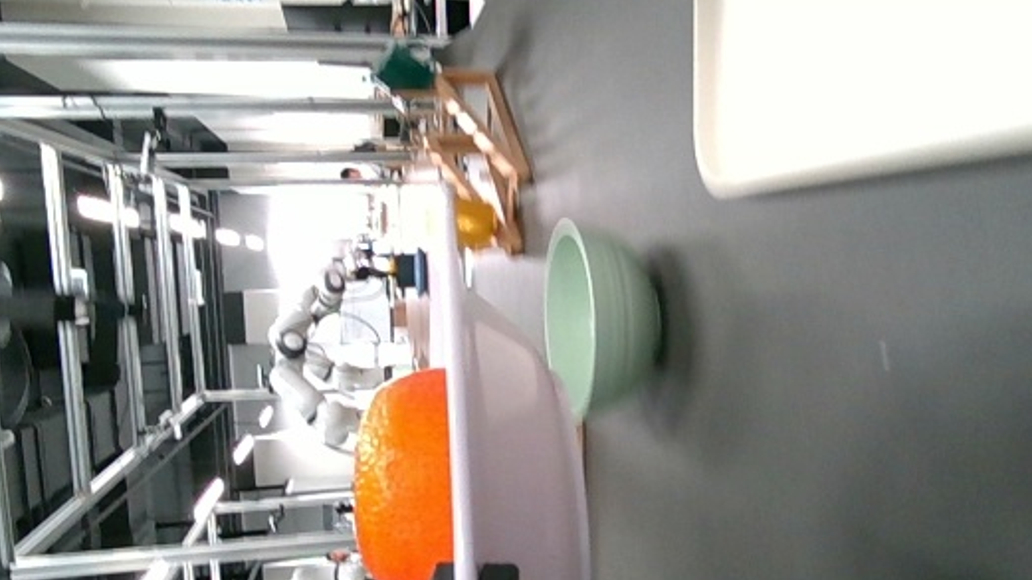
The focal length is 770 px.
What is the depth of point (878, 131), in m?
0.275
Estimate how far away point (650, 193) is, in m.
0.512
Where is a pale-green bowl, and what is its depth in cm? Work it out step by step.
Position in the image: (599, 291)
Edge pixels: (603, 234), (603, 406)
Size in the image = 406 - 234 = 172 px
Actual size ≈ 11.2 cm
Distance = focal length · actual size / size in the image = 770 · 11.2 / 172 = 50.1 cm
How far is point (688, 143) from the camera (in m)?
0.446
